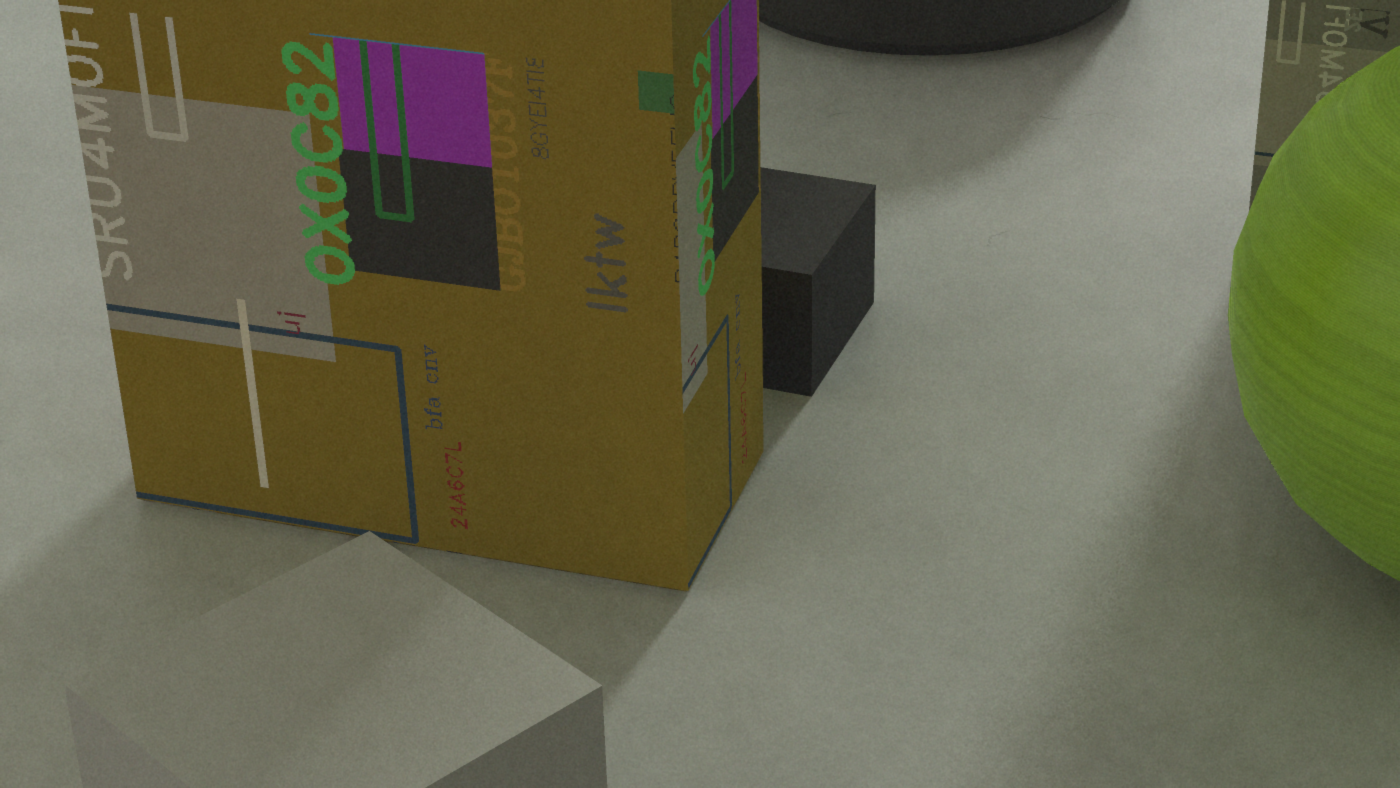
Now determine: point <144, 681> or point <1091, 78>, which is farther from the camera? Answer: point <1091, 78>
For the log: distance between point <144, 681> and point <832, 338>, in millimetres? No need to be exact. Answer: 163
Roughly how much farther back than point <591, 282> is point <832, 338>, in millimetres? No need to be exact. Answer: 73
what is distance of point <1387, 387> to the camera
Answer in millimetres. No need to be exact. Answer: 336
